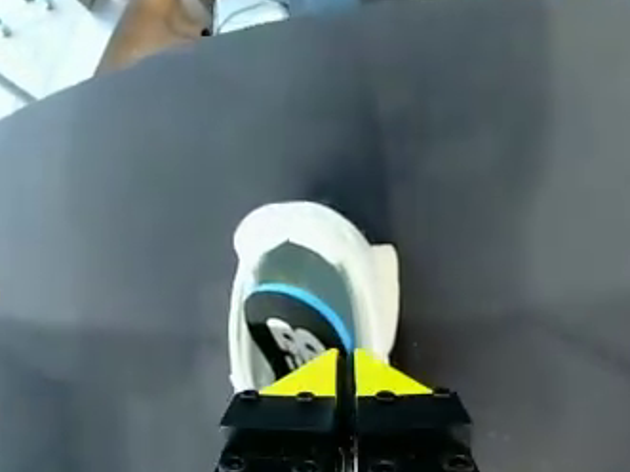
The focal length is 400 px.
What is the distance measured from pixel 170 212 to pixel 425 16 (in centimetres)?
29.2

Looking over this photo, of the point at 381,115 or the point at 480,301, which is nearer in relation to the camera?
the point at 480,301

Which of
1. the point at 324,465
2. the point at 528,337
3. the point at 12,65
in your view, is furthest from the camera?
the point at 12,65

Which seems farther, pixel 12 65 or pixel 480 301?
pixel 12 65

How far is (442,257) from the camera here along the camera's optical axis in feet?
0.895

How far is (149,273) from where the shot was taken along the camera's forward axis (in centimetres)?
33.4

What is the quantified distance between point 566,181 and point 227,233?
269 mm

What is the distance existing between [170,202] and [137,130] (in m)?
0.099

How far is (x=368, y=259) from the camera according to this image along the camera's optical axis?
19.1cm

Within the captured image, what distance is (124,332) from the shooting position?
32.8 cm

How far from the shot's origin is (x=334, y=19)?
0.344m

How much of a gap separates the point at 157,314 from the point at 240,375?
6.33 inches

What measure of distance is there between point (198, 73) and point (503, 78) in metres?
0.289

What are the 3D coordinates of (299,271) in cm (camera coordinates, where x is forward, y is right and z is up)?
(17.9, -0.7, -1.6)

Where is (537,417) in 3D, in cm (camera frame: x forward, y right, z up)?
(22.9, 15.0, -13.1)

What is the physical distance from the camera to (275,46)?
1.161 feet

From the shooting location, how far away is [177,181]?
0.346 metres

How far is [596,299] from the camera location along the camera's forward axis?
234 mm

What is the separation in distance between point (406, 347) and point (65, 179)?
1.290ft

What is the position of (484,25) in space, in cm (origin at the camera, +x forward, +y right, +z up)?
(30.2, 15.1, 18.7)

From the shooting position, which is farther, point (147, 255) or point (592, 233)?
point (147, 255)

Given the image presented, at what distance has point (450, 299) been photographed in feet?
0.870

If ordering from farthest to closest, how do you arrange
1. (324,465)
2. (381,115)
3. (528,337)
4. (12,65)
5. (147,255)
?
(12,65) > (147,255) > (381,115) > (528,337) > (324,465)
